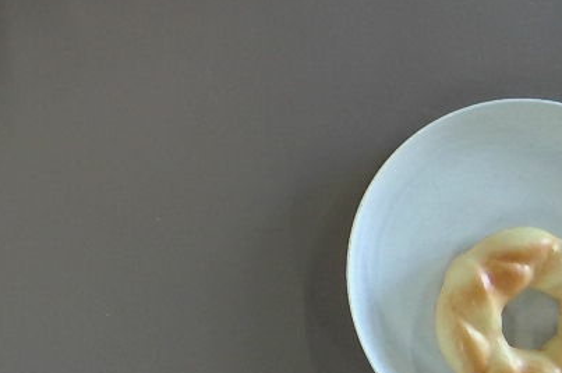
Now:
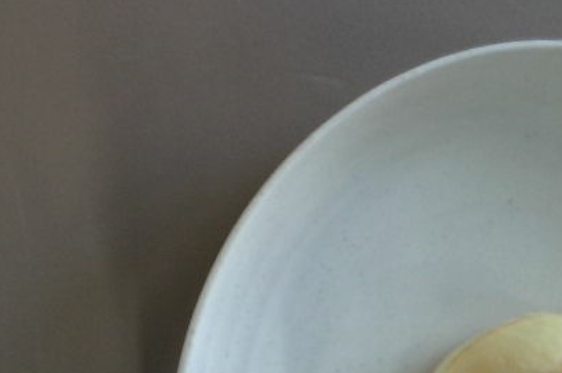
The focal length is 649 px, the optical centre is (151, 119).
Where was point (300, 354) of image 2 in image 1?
[406, 234]
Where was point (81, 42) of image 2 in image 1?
[313, 85]
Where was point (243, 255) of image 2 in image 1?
[383, 182]
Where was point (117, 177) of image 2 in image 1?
[325, 147]
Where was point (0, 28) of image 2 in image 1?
[277, 77]
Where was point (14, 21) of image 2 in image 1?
[284, 74]
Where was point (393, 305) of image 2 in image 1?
[454, 217]
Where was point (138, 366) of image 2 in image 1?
[329, 232]
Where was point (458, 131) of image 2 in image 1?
[492, 138]
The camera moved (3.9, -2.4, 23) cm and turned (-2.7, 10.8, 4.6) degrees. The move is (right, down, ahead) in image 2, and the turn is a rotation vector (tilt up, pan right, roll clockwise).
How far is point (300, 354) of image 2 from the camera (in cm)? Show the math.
In image 1: (406, 234)
Lens distortion: small
Without the rotation = (406, 234) rotated by (2.7, -10.8, -4.6) degrees = (279, 183)
Shift in y = 183 - 354 = -171 px
Pixels from centre = 183 - 119 = 64 px
Depth = (focal length * move down - pixels from centre * move ahead) / shift = (649 * (-2.4) - 64 * 23) / (-171) = (-1557.6 - 1472) / (-171) = -3029.6 / (-171) = 17.7 cm
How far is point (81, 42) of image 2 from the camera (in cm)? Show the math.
In image 1: (313, 85)
Lens distortion: small
Without the rotation = (313, 85) rotated by (2.7, -10.8, -4.6) degrees = (184, 48)
Shift in x = 184 - 81 = 103 px
Pixels from centre = 184 - 151 = 33 px
Depth = (focal length * move right - pixels from centre * move ahead) / shift = (649 * 3.9 - 33 * 23) / 103 = (2531.1 - 759) / 103 = 1772.1 / 103 = 17.2 cm
